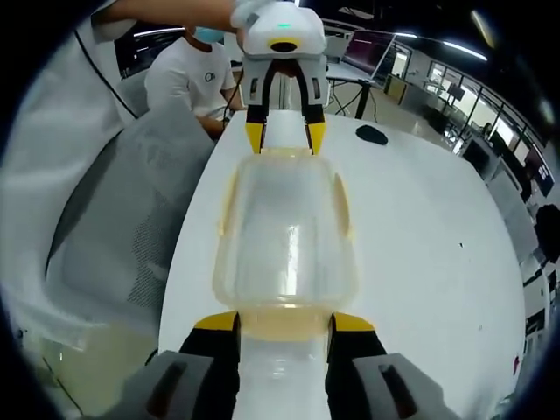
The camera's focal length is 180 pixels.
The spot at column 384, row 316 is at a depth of 8.3 in.
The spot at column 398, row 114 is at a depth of 105.7 in.
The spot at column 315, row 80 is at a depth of 6.3 in.
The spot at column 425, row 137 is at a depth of 88.7 in.
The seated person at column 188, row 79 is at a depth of 19.2 in.
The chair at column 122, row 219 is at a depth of 8.0 in.
